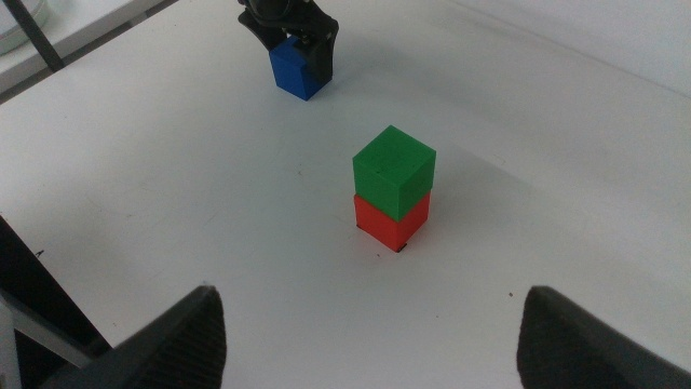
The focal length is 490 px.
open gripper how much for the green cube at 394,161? Approximately 69 mm.
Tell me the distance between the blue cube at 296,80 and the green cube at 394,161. Approximately 229 mm.
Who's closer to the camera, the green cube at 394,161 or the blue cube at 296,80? The green cube.
